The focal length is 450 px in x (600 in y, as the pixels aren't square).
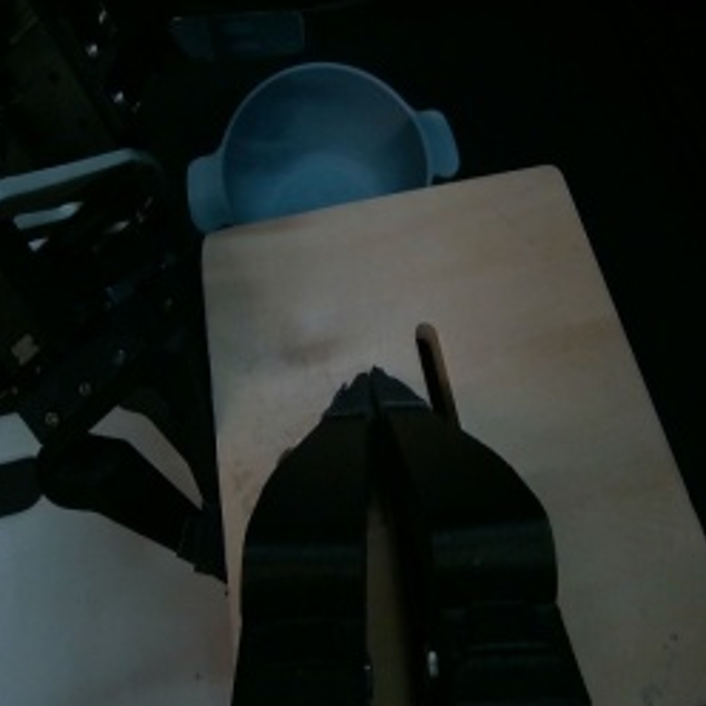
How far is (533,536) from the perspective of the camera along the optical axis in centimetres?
7.3

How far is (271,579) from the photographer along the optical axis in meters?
0.071

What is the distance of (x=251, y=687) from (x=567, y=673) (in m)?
0.047

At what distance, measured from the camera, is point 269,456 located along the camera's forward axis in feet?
0.431

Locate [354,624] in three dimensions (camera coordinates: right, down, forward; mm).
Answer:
(0, 33, 71)

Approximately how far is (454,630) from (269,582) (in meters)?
0.030

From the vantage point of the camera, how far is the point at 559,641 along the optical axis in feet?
0.226

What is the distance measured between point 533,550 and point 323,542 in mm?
34

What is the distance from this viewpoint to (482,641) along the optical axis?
69 mm

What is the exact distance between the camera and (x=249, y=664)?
6.7 cm

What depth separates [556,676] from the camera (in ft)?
0.215

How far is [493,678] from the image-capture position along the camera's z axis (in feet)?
0.215

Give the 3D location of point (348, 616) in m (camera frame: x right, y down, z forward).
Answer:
(-0.001, 0.032, 0.071)

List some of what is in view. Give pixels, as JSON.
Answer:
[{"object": "blue-grey two-handled bowl", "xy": [320, 146]}, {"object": "pale wooden box", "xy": [510, 345]}]
